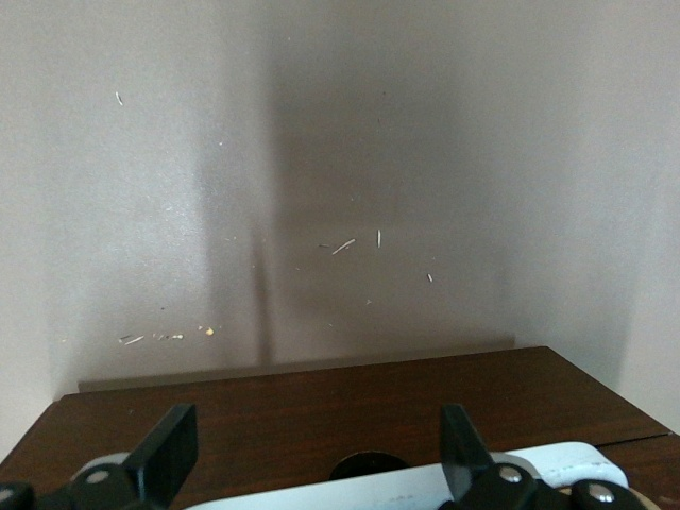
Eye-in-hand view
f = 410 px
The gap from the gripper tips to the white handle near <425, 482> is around 4.7 cm.
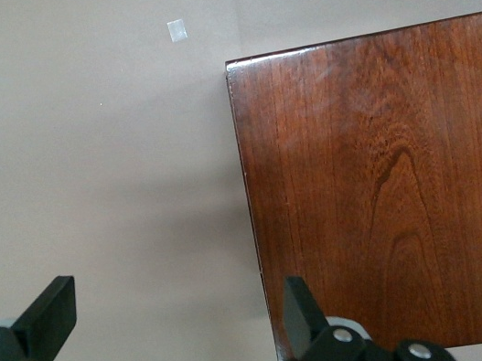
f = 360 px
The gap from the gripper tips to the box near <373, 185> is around 26.5 cm.
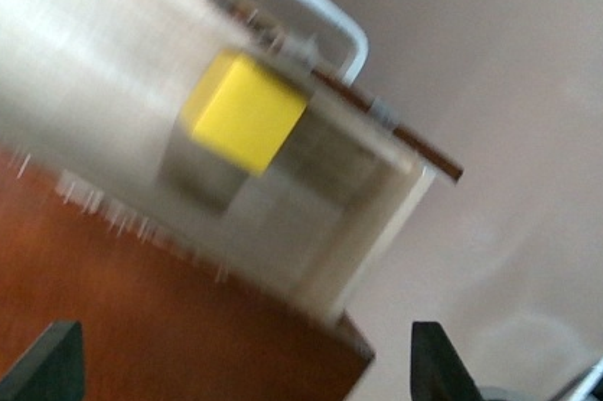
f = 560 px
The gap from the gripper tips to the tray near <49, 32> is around 22.5 cm.
